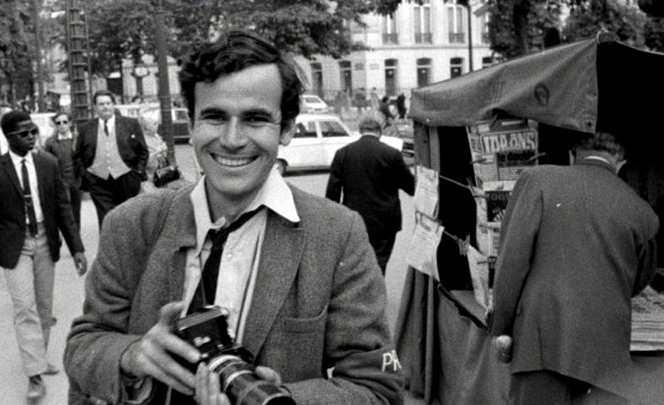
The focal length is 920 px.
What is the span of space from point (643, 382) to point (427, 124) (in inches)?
92.2

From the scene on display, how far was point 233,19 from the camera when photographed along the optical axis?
126 feet

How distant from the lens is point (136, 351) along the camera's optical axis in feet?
6.02

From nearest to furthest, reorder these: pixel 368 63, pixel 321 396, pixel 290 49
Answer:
pixel 321 396 → pixel 290 49 → pixel 368 63

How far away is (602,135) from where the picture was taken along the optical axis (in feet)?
12.9

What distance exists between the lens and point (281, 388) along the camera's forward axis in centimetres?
166

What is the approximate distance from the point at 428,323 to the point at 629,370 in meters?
2.41

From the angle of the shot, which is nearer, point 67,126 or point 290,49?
point 67,126

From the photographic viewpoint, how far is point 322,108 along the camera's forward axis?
45156mm

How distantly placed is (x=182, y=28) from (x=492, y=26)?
25545mm

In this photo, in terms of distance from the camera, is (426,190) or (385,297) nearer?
(385,297)

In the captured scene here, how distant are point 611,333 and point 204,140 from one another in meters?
2.33

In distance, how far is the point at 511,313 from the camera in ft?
13.0

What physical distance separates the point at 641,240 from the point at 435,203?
219 centimetres

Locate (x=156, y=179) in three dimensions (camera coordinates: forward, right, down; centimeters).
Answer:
(733, -139, -19)

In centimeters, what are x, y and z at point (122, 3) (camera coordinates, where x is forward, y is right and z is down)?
(4612, -1046, -993)

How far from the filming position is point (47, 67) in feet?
204

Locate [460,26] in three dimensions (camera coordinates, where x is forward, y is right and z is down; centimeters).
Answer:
(6425, 896, -1223)

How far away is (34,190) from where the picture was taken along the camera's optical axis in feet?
21.4

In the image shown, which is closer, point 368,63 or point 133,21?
point 133,21

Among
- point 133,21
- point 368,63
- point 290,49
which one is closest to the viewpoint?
point 290,49

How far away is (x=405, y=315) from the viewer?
21.2 ft

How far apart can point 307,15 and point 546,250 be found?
36.2 m
